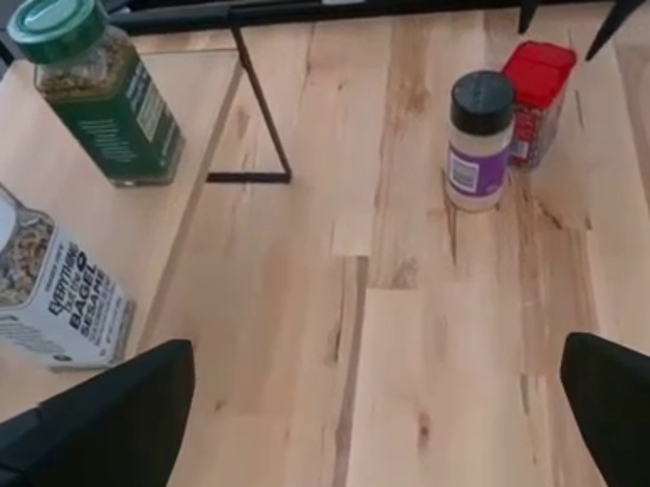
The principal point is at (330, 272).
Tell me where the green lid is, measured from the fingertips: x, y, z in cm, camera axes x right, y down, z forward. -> (-13.6, -13.6, 14.2)
